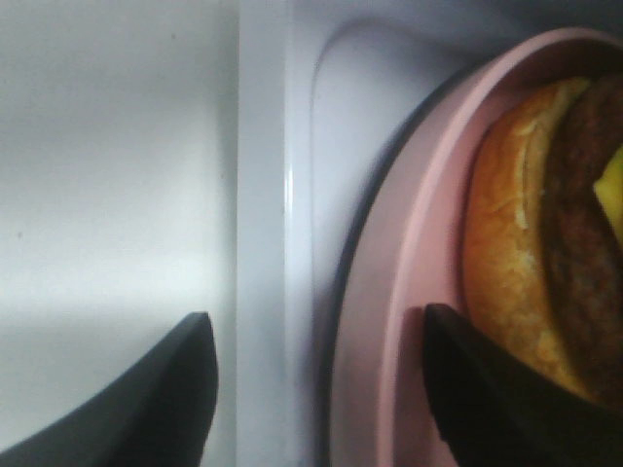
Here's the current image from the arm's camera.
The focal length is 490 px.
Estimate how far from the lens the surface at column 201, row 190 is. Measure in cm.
About 15.7cm.
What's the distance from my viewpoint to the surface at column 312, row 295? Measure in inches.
About 4.8in from the camera.
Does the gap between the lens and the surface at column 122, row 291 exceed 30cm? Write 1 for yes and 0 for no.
0
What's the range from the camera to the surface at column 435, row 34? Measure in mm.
The depth is 147mm.
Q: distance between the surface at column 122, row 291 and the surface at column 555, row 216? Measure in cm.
Looks like 11.7cm.
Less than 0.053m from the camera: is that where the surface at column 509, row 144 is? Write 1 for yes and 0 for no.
0
